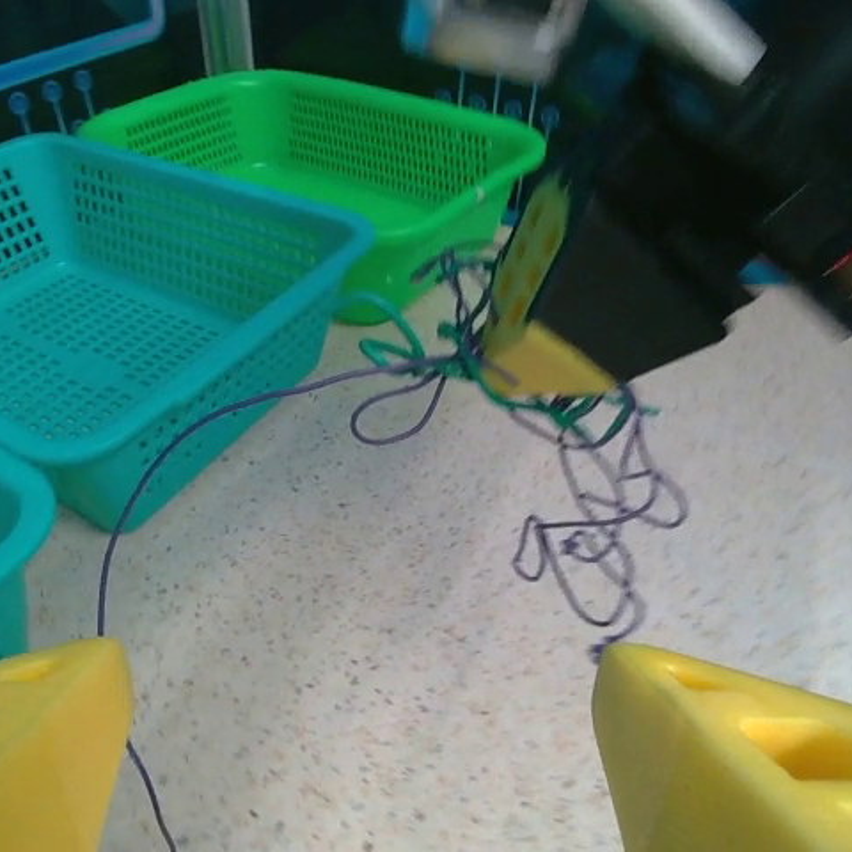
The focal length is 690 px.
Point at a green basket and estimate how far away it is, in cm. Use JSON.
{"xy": [425, 167], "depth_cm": 67.0}
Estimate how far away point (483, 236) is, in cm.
59.6
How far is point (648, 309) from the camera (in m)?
0.186
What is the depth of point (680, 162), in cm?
16.8
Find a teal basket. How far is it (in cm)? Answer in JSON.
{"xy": [77, 293], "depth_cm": 57.8}
